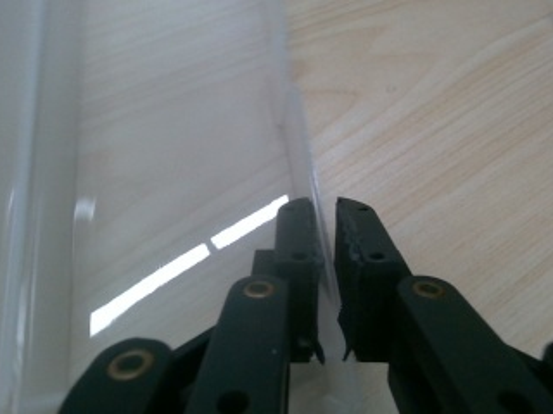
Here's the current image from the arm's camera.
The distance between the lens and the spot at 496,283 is 11.8 cm.
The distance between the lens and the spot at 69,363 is 8.5 cm.
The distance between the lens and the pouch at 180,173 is 12.2 cm.
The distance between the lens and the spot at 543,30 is 16.4 cm.
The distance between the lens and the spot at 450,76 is 14.8 cm.
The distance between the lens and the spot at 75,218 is 11.4 cm.
